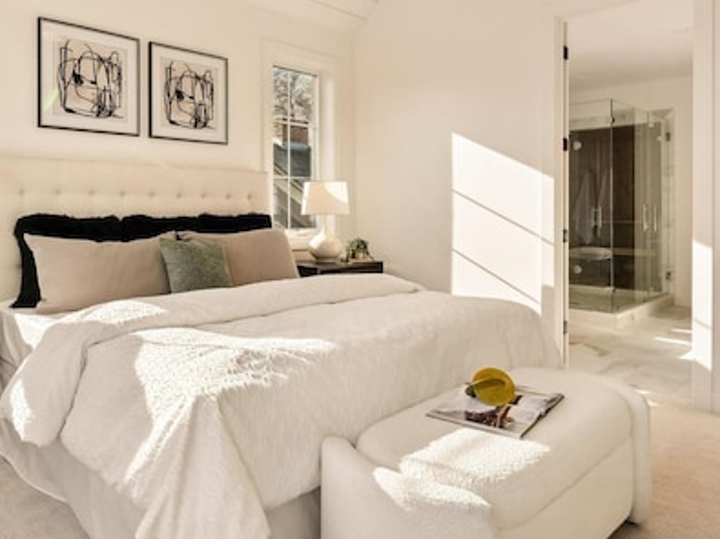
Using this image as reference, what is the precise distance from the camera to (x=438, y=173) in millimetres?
4439

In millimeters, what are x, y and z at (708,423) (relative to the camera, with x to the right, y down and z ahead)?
(1678, 745, 3263)

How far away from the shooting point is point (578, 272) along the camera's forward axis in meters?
6.20

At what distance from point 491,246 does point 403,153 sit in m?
0.99

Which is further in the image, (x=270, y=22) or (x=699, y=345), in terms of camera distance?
(x=270, y=22)

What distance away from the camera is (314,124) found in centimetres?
471

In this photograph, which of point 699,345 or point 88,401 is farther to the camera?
point 699,345

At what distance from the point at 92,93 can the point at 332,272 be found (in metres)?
1.85

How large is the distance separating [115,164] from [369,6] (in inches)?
98.9

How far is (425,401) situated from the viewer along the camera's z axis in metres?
1.95

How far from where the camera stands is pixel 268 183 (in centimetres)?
415

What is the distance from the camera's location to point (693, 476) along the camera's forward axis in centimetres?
260

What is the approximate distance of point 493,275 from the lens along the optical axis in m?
4.22

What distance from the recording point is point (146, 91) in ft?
11.2

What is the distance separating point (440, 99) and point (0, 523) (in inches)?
144

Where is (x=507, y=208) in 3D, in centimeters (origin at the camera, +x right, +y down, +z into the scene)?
(95, -41, 411)

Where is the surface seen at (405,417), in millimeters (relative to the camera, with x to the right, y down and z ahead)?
(121, 417, 1761)

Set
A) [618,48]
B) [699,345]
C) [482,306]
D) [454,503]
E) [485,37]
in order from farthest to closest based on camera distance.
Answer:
[618,48], [485,37], [699,345], [482,306], [454,503]

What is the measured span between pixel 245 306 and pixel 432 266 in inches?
97.2

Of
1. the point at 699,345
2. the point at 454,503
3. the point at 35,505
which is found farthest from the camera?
the point at 699,345

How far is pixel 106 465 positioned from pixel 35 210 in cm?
180

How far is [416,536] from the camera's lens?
4.42 feet

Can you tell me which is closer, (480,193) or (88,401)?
(88,401)
